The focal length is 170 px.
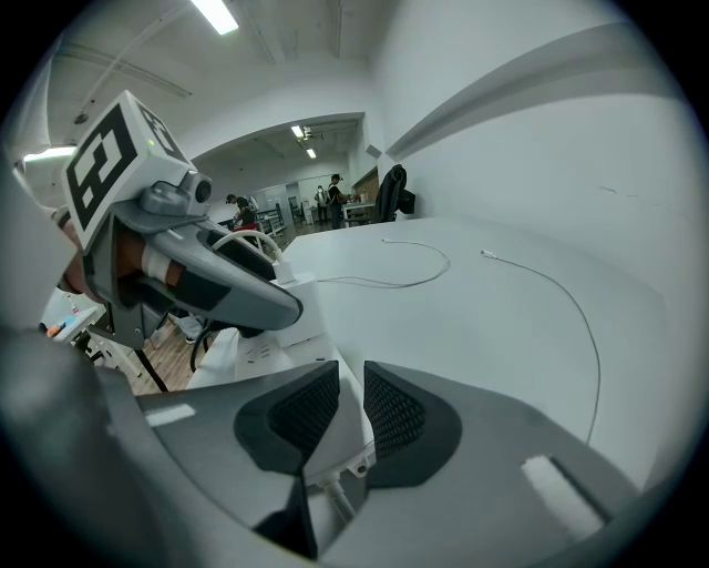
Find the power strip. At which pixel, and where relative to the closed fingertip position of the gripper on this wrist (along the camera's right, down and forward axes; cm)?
(345, 421), offset (0.0, 4.3, -1.3)

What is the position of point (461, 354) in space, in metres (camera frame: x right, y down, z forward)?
(0.100, 0.070, 0.134)

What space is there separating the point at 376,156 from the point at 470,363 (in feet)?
10.089

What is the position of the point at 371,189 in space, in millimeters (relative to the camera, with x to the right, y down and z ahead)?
(437, -2502, 4173)

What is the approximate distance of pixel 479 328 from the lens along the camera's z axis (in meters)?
0.155

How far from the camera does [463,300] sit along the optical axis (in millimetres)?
204

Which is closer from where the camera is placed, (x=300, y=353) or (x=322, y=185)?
(x=300, y=353)

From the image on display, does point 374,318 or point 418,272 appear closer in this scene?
point 374,318

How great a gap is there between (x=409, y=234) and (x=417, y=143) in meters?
1.652

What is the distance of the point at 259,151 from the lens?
431.3cm

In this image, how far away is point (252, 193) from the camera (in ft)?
15.794

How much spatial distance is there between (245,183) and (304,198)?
218.8 cm

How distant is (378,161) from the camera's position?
7.887ft

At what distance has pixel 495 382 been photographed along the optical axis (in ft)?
0.330

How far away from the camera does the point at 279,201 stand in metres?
5.073

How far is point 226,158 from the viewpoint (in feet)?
13.045

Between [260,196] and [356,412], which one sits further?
[260,196]

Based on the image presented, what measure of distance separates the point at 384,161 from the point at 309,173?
13.032 feet
